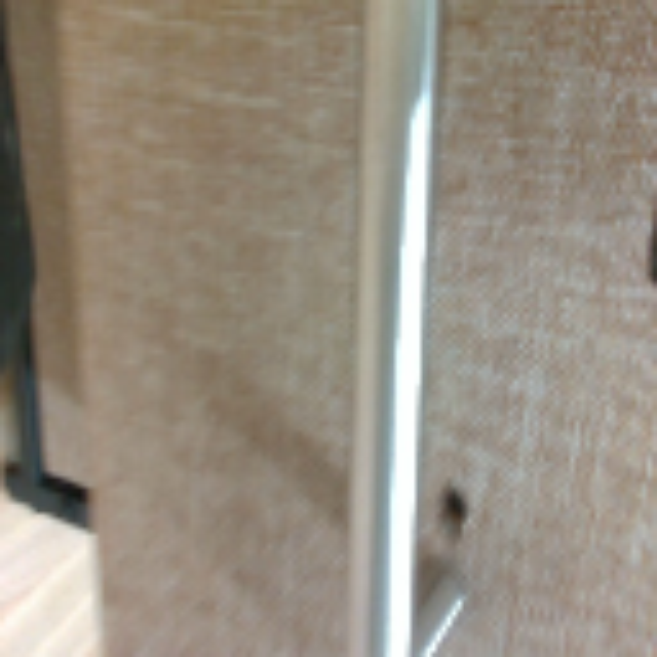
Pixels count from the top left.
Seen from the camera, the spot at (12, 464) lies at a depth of 17.0 in.
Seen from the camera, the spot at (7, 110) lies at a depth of 15.3 in.
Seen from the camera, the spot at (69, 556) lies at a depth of 19.4 in.
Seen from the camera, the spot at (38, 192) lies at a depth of 15.5 in.
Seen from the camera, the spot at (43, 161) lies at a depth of 15.2 in.
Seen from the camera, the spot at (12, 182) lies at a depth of 15.6 in.
